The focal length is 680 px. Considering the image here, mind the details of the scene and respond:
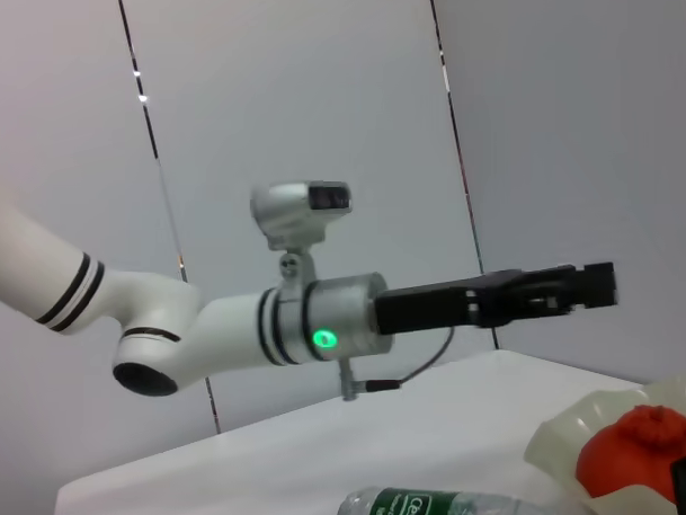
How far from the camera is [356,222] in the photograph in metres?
0.896

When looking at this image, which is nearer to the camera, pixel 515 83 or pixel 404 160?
pixel 515 83

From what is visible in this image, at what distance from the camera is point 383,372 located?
922 mm

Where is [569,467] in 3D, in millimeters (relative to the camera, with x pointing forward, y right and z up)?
(487, 161, -149)

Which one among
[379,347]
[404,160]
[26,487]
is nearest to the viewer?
[379,347]

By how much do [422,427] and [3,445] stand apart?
1.531ft

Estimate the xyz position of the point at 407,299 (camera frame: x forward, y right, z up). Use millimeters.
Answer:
(470, 44, -29)

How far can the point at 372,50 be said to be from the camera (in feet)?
2.919

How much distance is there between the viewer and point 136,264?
0.818 meters

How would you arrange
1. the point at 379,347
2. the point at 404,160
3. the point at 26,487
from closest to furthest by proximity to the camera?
1. the point at 379,347
2. the point at 26,487
3. the point at 404,160

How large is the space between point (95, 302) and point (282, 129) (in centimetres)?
40.6

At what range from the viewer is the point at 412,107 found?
0.910 m

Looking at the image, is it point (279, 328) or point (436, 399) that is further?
point (436, 399)

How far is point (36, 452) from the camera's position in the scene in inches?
30.92

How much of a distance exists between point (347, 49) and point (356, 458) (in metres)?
0.509

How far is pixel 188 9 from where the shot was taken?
0.820m

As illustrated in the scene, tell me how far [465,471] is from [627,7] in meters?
0.438

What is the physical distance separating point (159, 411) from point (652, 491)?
23.96 inches

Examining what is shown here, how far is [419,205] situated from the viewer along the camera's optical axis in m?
0.921

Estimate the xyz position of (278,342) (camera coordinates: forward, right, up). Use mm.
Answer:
(502, -47, -62)

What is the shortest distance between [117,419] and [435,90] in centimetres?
58.1

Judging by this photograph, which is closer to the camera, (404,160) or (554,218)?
(554,218)

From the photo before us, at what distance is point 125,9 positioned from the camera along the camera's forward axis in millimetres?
801
